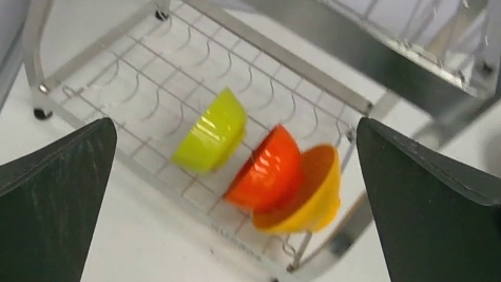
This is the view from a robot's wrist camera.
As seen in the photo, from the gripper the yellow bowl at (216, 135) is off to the left.
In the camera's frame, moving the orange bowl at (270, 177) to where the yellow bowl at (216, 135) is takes 5.6 cm to the left, 4.2 cm up and 1.4 cm forward.
